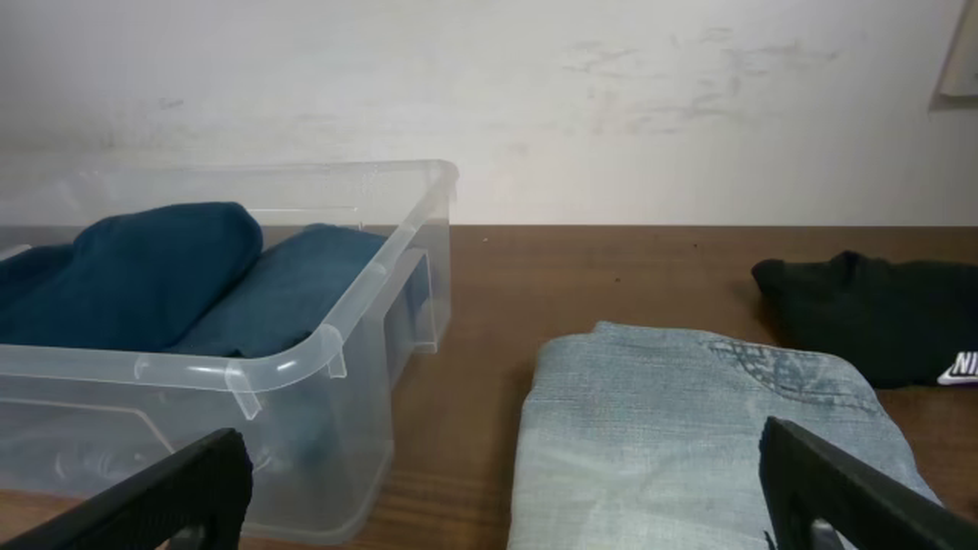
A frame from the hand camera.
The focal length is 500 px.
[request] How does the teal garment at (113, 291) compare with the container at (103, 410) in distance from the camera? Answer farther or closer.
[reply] farther
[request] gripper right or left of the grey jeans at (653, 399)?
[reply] left
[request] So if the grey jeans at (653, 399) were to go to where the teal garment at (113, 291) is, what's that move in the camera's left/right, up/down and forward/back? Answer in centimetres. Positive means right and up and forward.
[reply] [-35.3, 5.7, 7.2]
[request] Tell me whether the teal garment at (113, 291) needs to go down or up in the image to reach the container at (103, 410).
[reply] down
